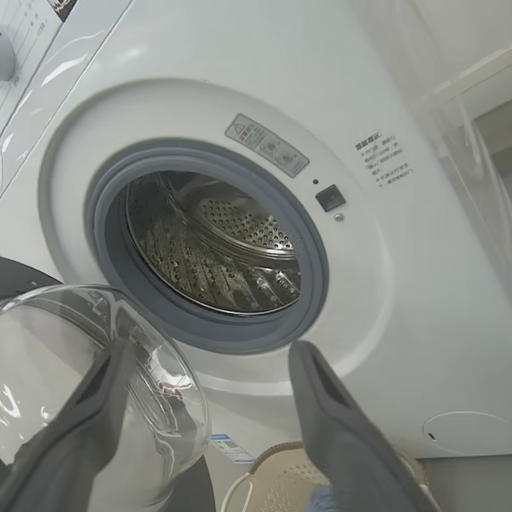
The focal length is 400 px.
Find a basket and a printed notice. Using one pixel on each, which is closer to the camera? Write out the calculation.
Basket: at (284, 477), depth ≈ 64.0 cm
Printed notice: at (245, 131), depth ≈ 36.5 cm
Comparison: 36.5 < 64.0
Closer to the camera: printed notice
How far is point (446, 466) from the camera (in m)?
0.558
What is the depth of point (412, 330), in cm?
42.2
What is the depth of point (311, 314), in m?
0.490
